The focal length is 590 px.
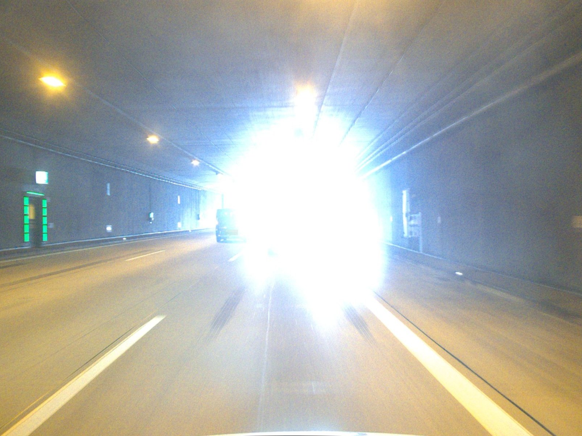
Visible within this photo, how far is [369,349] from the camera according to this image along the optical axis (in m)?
7.05

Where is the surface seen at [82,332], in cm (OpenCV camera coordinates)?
(-276, 145, 779)

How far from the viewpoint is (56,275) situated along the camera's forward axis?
1527 centimetres

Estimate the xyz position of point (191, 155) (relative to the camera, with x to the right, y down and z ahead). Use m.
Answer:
(-5.64, -3.39, 33.25)

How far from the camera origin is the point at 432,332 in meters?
8.08

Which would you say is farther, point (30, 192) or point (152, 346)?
point (30, 192)

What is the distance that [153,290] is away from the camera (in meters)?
12.4

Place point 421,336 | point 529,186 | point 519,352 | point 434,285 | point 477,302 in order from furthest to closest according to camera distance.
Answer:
point 434,285, point 529,186, point 477,302, point 421,336, point 519,352

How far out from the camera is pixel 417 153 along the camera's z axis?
77.9 ft

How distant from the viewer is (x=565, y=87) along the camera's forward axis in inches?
437

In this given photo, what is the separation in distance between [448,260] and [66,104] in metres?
13.2

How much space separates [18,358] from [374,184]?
32.0m

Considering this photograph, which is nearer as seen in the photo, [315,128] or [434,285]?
[434,285]

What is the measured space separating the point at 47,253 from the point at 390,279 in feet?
49.5

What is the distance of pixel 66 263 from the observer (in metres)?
19.0

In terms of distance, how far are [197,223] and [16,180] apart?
3998 cm

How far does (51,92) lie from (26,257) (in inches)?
288

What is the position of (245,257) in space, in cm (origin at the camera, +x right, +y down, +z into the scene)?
(-178, 147, 2307)

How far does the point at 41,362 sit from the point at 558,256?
379 inches

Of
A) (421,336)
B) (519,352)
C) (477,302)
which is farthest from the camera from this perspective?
(477,302)

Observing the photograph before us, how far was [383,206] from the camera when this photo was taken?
3354 cm

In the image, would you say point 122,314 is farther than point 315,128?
No

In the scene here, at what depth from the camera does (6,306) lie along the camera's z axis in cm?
1002
